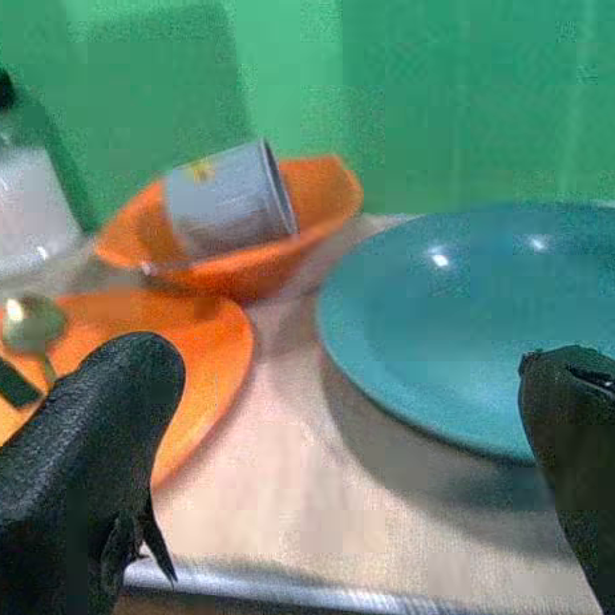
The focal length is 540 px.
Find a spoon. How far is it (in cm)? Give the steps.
Location: (32, 322)
Opposite edges: (1, 332), (51, 341)
Apparent size = √((51 - 1)² + (341 - 332)²) = 51 px
Real size ≈ 3.1 cm
Depth = focal length · real size / apparent size = 540 · 3.1 / 51 = 32.8 cm
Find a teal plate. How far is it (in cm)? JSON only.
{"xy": [431, 312], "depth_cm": 30.7}
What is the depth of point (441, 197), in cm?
43.6
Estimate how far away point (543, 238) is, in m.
0.334
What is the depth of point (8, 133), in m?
0.419
